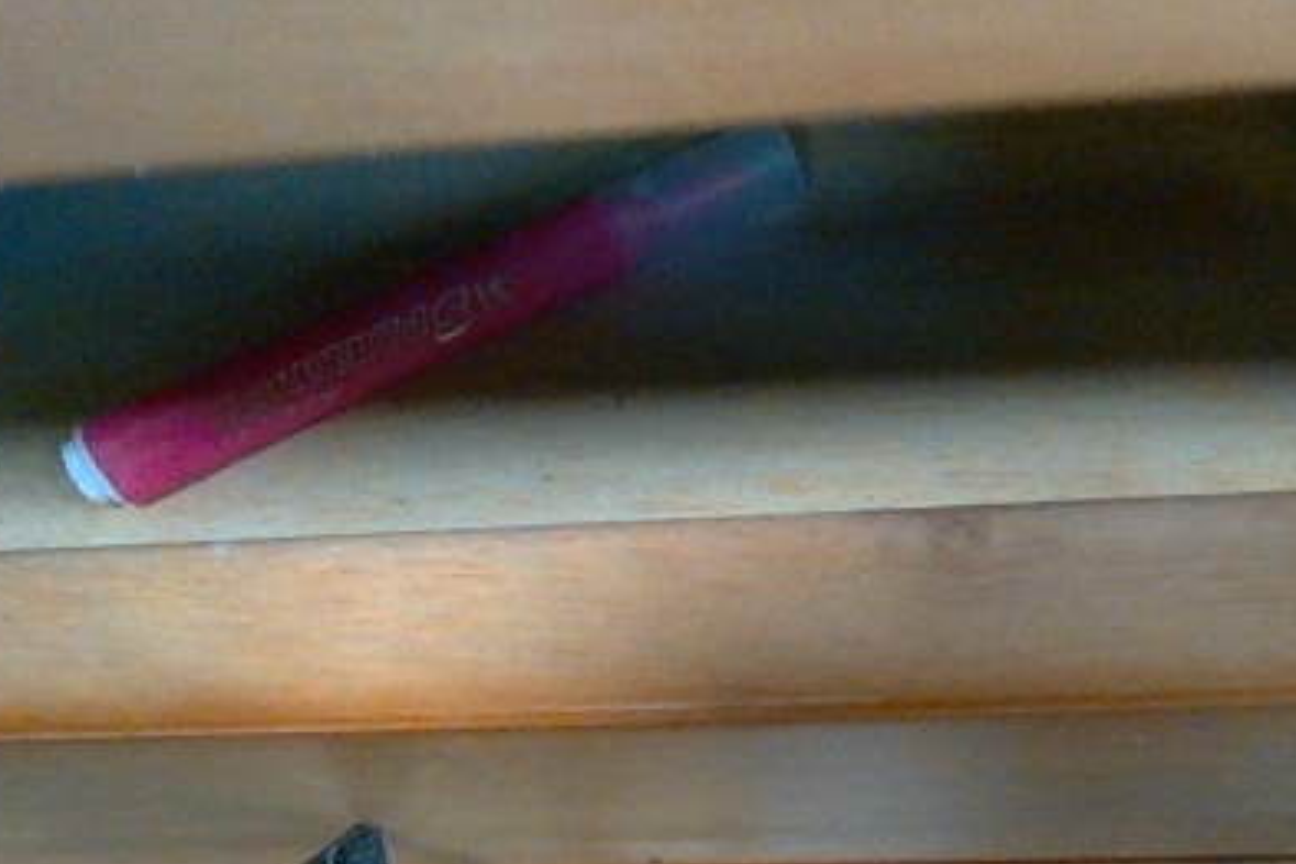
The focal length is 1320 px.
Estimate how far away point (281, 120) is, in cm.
8.8
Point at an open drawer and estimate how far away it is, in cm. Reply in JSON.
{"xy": [796, 598], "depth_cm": 8.2}
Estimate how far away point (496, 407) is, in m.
0.209
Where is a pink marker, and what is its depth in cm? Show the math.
Position in the image: (417, 318)
Opposite edges: (73, 482), (796, 154)
Apparent span = sqrt((796 - 73)**2 + (482 - 154)**2) = 794 px
Real span ~ 12.7 cm
Depth = focal length * real span / apparent span = 1320 * 12.7 / 794 = 21.1 cm
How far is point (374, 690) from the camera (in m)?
0.089
